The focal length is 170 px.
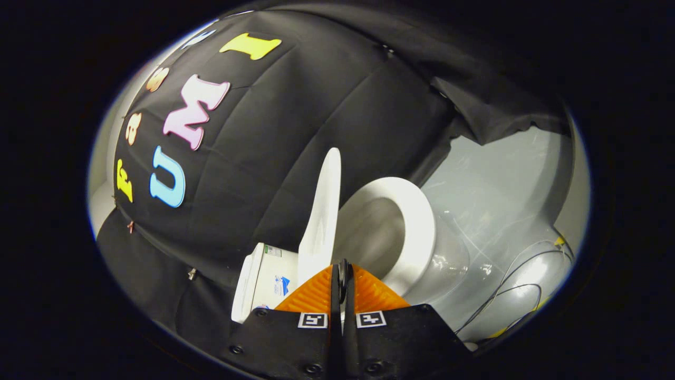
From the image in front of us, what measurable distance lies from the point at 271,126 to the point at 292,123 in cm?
8.5

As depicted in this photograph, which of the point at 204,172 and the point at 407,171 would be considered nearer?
the point at 204,172

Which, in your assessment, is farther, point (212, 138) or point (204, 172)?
point (204, 172)

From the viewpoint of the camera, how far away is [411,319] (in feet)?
0.191

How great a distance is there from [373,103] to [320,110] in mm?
228

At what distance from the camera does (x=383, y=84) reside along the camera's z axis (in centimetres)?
57.9

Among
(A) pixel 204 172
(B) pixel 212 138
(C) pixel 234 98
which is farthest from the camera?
(A) pixel 204 172

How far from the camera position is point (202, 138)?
0.515 metres

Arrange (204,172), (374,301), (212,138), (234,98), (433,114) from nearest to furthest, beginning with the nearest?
(374,301) → (234,98) → (212,138) → (204,172) → (433,114)

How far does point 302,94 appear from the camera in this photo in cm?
54.4

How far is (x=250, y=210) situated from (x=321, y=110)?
23.30 inches

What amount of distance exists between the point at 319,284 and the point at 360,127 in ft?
2.272

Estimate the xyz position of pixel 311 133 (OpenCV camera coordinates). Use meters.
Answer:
(-0.120, -0.286, 0.635)

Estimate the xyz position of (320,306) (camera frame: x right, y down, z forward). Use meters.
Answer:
(-0.012, 0.072, 0.079)

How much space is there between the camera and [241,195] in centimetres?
68.1

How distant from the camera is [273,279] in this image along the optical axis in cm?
42.6

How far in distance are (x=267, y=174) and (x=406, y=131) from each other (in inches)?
26.08

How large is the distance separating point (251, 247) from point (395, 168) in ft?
2.917

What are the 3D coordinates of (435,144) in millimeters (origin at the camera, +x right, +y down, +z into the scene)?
(495, -317, 783)

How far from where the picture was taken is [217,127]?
0.517 m

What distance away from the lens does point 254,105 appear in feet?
1.703

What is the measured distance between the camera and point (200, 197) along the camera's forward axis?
0.626 meters

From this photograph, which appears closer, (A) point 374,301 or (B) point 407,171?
(A) point 374,301
